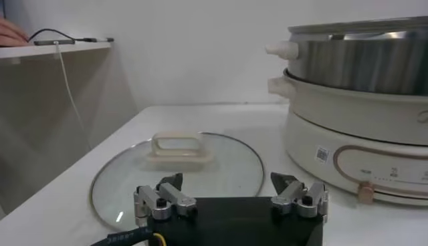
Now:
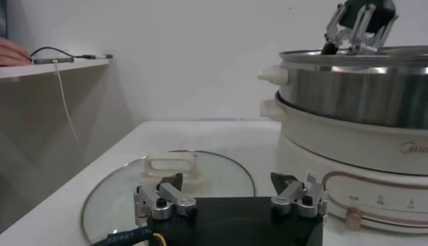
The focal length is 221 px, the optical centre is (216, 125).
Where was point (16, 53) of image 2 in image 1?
[15, 34]
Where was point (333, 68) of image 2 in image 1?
[345, 36]
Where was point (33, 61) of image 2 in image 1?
[34, 42]
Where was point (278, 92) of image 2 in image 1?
[287, 69]
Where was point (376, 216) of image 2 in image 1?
[389, 190]
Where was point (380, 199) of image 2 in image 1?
[394, 172]
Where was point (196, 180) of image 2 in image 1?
[204, 158]
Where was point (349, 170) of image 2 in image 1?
[362, 144]
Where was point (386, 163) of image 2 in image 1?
[401, 134]
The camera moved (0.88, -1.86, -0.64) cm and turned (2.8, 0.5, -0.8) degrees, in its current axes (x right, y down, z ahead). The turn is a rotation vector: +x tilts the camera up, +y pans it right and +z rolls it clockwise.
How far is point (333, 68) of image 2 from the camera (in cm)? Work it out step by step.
Match in image 1: (345, 36)
Lens distortion: small
With the camera's turn undone = (345, 36) rotated by (-2.8, -0.5, 0.8) degrees = (341, 50)
Disparity in y = 50 − 68 = -18 px
Pixels from centre = 50 − 125 = -75 px
Depth = (focal length × move down − pixels from centre × move ahead) / disparity = (221 × (-1.86) − (-75) × (-0.64)) / (-18) = (-411.06 − 48) / (-18) = -459.06 / (-18) = 25.5 cm
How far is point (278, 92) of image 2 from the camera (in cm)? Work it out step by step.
Match in image 1: (287, 69)
Lens distortion: small
With the camera's turn undone = (287, 69) rotated by (-2.8, -0.5, 0.8) degrees = (285, 81)
Disparity in y = 81 − 92 = -11 px
Pixels from centre = 81 − 125 = -44 px
Depth = (focal length × move down − pixels from centre × move ahead) / disparity = (221 × (-1.86) − (-44) × (-0.64)) / (-11) = (-411.06 − 28.16) / (-11) = -439.22 / (-11) = 39.9 cm
